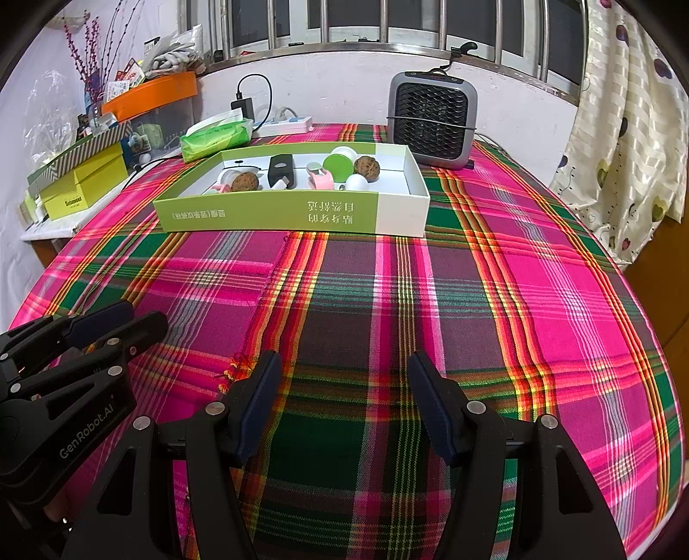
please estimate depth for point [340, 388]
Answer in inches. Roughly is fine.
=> Looks like 5 inches.
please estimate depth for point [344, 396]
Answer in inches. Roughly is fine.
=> Looks like 4 inches.
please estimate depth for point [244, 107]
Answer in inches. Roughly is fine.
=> Looks like 17 inches.
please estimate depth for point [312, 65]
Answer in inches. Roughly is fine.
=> Looks like 18 inches.
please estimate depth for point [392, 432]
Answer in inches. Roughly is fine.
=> Looks like 4 inches.
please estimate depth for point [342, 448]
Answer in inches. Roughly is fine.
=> Looks like 4 inches.
